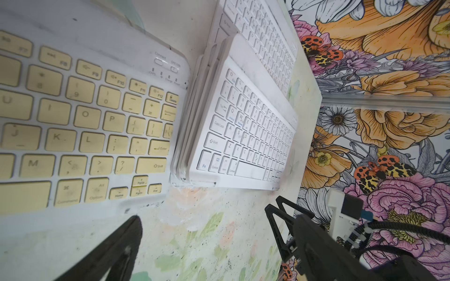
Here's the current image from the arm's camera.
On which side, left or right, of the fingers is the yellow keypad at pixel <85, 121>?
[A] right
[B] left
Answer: B
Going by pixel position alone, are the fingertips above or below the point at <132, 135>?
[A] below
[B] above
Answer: A
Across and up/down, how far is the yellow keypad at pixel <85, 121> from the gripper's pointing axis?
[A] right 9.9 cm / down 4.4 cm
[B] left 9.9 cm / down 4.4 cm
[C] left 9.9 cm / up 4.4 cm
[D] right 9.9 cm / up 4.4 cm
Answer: C
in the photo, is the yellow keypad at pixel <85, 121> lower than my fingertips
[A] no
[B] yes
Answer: A
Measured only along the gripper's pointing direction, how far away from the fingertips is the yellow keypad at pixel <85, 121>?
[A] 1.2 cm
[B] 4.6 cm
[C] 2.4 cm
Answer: B
